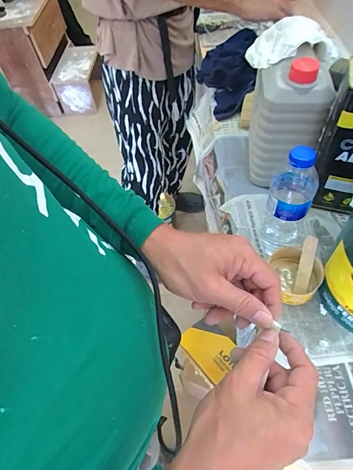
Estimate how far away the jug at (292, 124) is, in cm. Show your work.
Edge pixels: (286, 58), (268, 187)
Actual size ≈ 22.8 cm
Size in pixels = √((286 − 268)² + (187 − 58)²) = 130 px
Focal length ≈ 320 px
Distance from the camera = focal length × actual size / size in pixels = 320 × 22.8 / 130 = 56.1 cm
